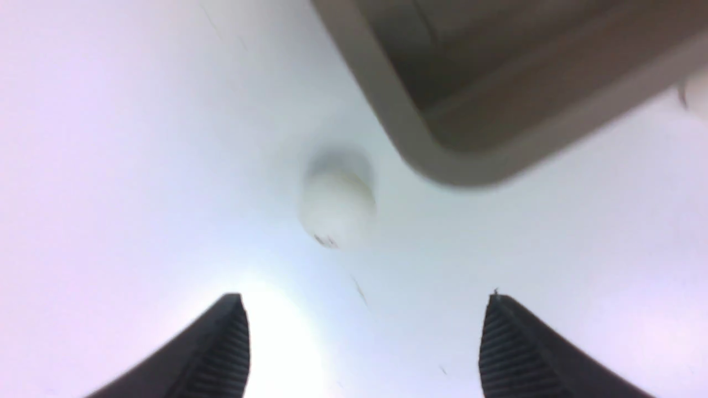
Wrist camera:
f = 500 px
Question: What's the grasp width for the plain off-white ball located at (338, 203)?
Answer: roughly 4.3 cm

